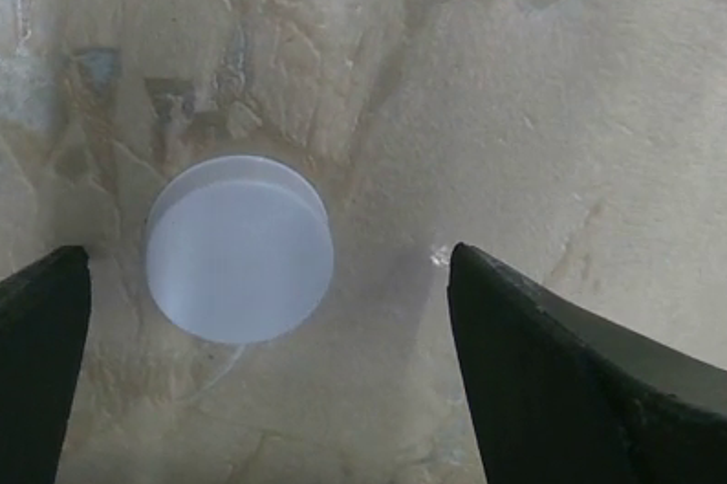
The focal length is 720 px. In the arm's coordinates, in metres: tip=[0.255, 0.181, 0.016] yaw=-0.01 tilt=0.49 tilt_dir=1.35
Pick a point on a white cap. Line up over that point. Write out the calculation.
White cap: pixel (237, 231)
Going straight down, the gripper lands at: (264, 244)
Offset right in the picture ~ -0.005 m
Offset up in the picture ~ 0.003 m
Picture right, in the arm's axes = (cos(yaw), sin(yaw)) = (cos(-0.01), sin(-0.01)) = (1.000, -0.010)
Picture up, in the arm's axes = (-sin(yaw), cos(yaw)) = (0.010, 1.000)
Move = offset right * picture right + offset up * picture up = -0.005 * (1.000, -0.010) + 0.003 * (0.010, 1.000) = (-0.005, 0.003) m
Target = tip + move = (0.255, 0.181) + (-0.005, 0.003) = (0.250, 0.184) m
Distance to move = sqrt((-0.005)**2 + 0.003**2) = 0.006 m
Lined up before the move (within 0.02 m)? 0.006 < 0.02, so yes
